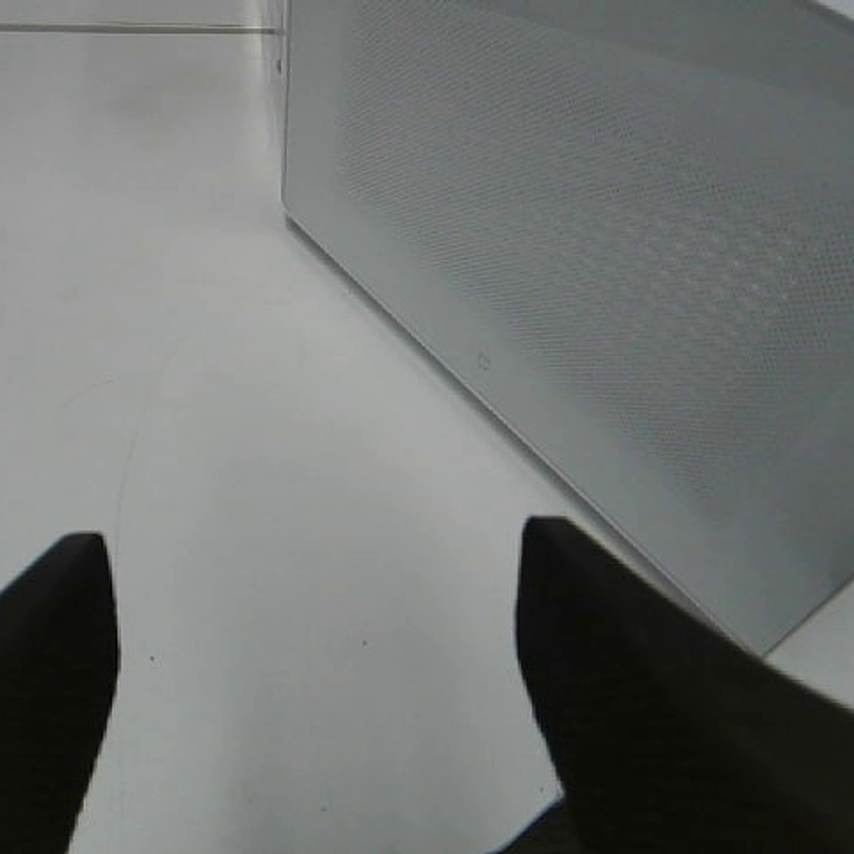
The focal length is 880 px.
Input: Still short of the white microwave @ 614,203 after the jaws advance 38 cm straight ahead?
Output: No
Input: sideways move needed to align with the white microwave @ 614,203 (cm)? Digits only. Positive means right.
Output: +10.4
